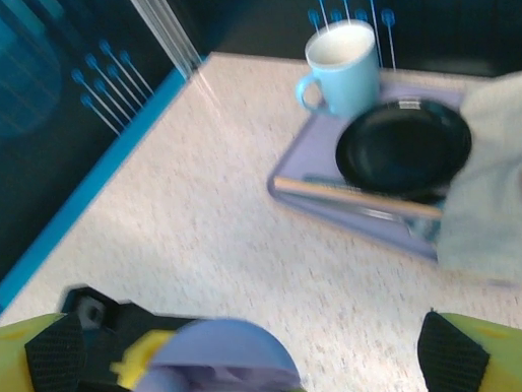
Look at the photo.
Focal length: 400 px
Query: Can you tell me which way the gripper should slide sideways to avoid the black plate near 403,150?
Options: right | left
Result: left
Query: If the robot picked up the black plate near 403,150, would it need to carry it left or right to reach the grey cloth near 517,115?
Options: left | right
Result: right
